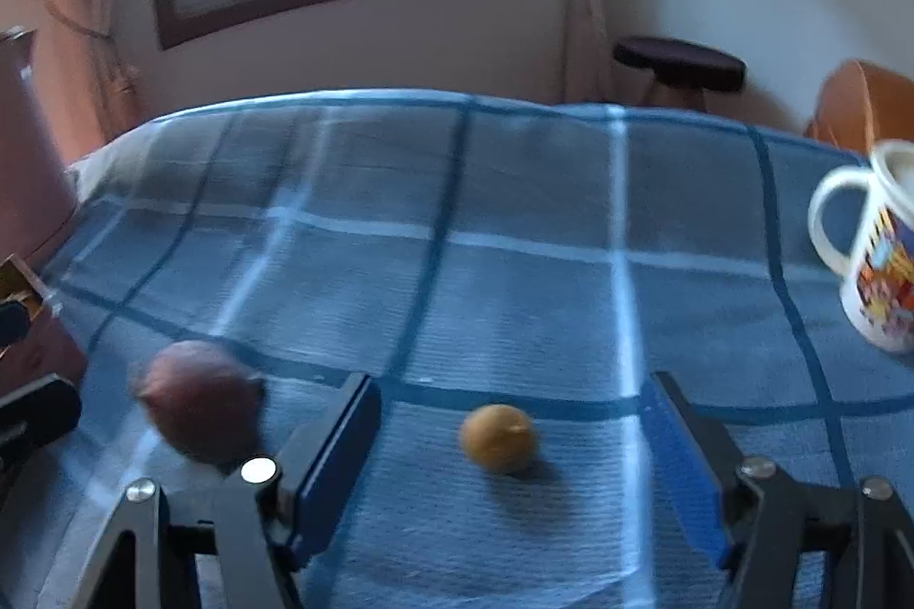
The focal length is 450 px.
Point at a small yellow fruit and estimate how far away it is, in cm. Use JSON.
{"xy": [498, 437], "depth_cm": 14.5}
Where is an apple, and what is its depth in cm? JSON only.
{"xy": [199, 410], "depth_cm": 12.5}
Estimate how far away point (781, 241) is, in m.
0.25
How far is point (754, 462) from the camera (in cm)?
7.1
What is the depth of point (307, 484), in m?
0.07
